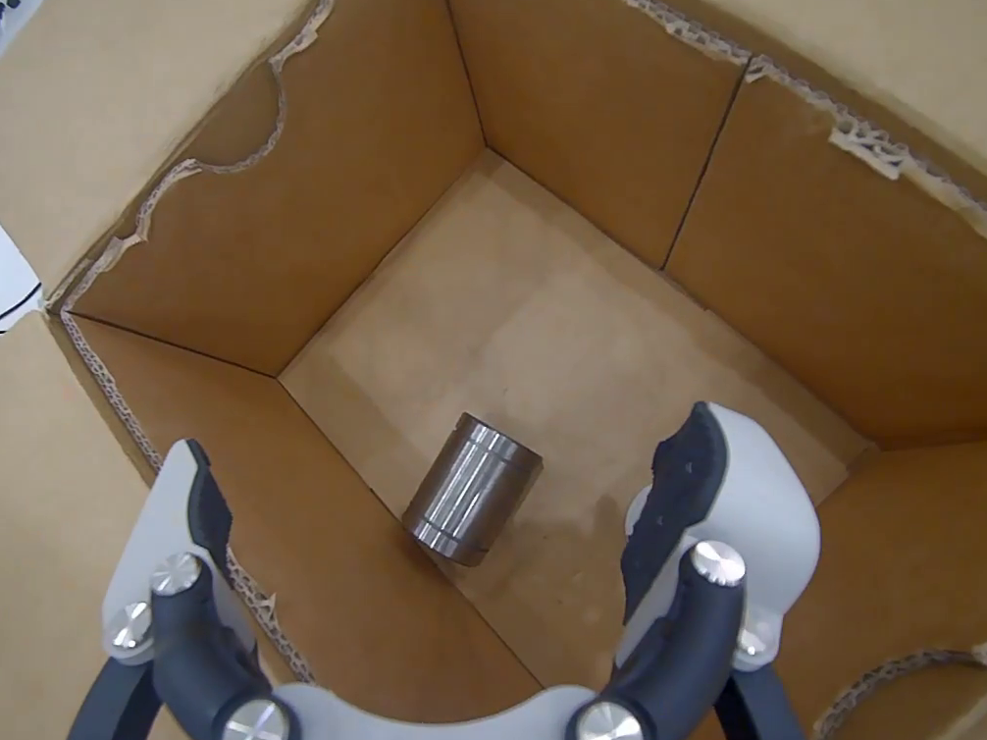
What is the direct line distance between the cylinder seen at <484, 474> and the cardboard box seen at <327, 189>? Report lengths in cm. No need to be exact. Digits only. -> 17
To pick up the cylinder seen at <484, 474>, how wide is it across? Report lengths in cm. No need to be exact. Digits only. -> 5
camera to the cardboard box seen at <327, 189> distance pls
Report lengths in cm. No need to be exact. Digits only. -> 25
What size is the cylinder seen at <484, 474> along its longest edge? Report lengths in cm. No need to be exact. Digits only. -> 7
